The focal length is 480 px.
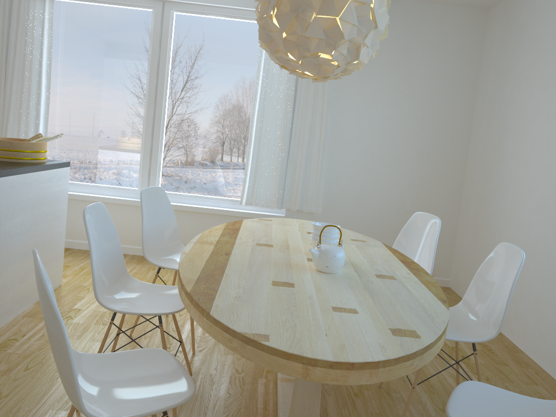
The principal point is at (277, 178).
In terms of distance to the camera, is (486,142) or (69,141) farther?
(69,141)

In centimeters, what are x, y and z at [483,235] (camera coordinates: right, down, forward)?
(177, 50, 415)

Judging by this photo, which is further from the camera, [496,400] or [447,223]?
[447,223]

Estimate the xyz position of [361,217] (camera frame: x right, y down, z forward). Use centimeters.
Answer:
(82, 38, 470)

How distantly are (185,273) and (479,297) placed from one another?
155cm

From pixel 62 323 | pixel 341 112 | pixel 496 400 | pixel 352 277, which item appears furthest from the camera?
pixel 341 112

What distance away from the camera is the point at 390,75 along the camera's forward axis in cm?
458

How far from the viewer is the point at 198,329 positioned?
3133 mm

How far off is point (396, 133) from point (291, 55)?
270 cm

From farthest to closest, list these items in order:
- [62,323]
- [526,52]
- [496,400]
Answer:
1. [526,52]
2. [496,400]
3. [62,323]

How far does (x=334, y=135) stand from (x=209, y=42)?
1.50 m

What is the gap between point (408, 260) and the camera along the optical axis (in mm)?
2544

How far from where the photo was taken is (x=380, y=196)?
4688mm

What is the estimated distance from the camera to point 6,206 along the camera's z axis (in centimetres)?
278

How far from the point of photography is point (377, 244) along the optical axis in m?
2.89

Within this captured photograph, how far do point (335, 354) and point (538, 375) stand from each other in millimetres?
2340

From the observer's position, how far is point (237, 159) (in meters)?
4.74

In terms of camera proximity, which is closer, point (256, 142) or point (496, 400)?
point (496, 400)

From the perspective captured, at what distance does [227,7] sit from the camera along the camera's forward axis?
4.57 meters

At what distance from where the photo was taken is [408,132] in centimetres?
463

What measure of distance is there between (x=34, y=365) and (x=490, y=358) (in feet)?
9.06

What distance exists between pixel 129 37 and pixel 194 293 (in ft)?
11.8

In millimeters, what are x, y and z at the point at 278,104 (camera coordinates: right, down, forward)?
(3, -693, 4521)
